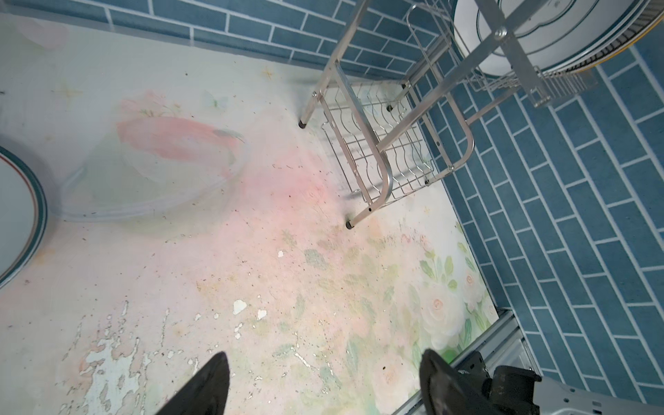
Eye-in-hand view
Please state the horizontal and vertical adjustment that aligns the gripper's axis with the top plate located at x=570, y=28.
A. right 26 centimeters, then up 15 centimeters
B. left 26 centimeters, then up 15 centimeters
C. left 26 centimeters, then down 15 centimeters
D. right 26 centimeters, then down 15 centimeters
A
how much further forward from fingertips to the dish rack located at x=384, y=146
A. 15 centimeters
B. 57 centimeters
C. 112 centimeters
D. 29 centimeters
D
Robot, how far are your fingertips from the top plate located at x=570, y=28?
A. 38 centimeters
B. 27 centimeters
A
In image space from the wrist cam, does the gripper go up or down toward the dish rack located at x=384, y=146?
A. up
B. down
A
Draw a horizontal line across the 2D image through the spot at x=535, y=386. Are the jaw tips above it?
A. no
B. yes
B
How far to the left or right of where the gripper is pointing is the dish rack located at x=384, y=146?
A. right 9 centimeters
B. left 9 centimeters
A
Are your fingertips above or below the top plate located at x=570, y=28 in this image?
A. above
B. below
B
